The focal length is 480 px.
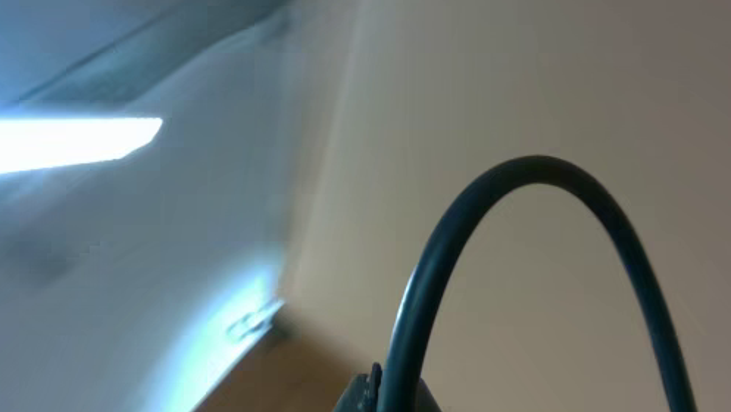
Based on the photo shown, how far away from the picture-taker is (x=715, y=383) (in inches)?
13.50

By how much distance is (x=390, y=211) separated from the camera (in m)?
0.514

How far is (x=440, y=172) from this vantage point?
16.55 inches

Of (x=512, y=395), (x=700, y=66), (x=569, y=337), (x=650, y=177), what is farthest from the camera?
(x=512, y=395)

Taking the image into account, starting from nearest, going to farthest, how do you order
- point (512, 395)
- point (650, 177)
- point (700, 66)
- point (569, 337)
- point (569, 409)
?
point (700, 66) < point (650, 177) < point (569, 337) < point (569, 409) < point (512, 395)

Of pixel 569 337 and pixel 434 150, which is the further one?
pixel 569 337

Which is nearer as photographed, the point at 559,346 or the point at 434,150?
the point at 434,150

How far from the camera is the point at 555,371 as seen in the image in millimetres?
489

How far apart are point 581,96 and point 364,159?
0.800 feet

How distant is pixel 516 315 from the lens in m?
0.477

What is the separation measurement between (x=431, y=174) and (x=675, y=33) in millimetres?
223

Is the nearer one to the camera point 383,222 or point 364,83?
point 364,83

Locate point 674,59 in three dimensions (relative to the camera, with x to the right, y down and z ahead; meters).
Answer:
(0.164, -0.077, 0.244)

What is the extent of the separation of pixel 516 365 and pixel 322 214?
0.300 metres

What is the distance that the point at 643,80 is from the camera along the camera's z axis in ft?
0.853

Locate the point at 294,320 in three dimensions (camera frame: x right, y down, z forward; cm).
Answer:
(-14.0, 23.0, 96.2)

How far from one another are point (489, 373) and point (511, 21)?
0.429m

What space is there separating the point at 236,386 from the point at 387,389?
1.017 metres

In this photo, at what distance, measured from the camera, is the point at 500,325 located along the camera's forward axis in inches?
19.90

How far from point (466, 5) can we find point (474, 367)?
0.438 meters

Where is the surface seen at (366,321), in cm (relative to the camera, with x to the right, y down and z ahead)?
(0.3, 17.4, 71.6)

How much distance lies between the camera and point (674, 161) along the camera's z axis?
27.0 centimetres

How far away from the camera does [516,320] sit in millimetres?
482
